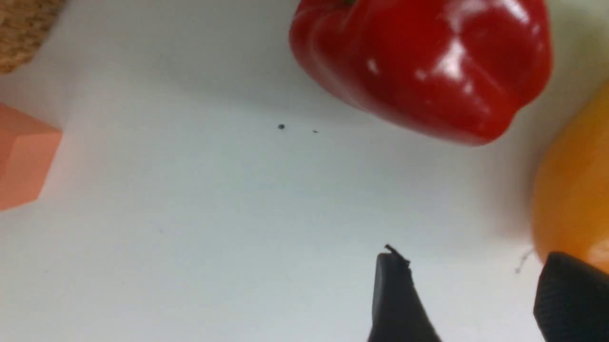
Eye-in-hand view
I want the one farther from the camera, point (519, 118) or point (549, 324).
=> point (519, 118)
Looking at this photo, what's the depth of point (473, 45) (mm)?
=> 125
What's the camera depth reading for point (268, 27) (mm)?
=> 192
